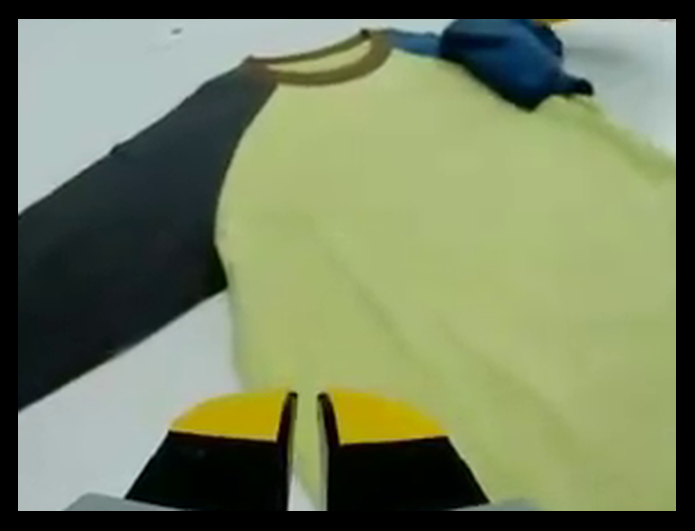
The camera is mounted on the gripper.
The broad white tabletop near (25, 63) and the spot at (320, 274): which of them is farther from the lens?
broad white tabletop near (25, 63)

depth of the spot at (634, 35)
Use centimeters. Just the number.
49.3

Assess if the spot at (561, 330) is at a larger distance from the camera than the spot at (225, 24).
Nope

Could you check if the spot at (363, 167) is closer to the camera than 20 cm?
Nope

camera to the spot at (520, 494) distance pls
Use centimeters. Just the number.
18.3

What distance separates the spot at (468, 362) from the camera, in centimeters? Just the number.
22.3

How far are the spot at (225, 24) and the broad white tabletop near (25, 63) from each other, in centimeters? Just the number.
22.0

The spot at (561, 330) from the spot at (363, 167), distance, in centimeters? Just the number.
15.6

